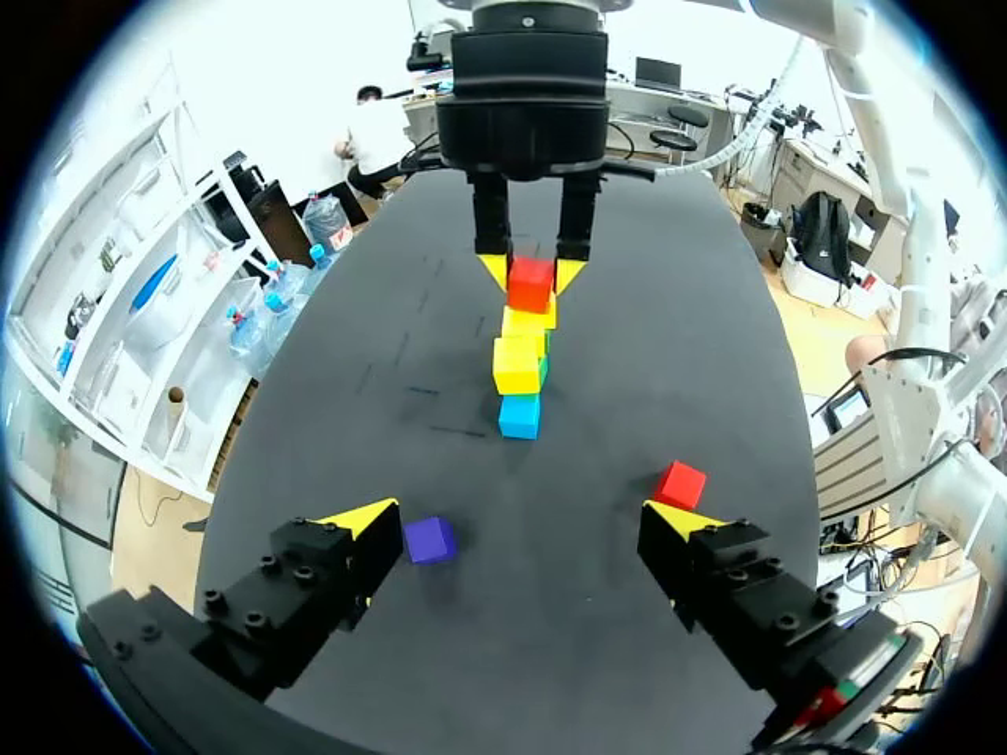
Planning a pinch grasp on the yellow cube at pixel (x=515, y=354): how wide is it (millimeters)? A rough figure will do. About 30 millimetres
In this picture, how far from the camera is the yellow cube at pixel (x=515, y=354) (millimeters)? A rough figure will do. About 226 millimetres
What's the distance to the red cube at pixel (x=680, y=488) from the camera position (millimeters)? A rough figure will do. About 223 millimetres
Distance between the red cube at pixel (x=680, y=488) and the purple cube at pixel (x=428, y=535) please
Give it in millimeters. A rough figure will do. About 194 millimetres
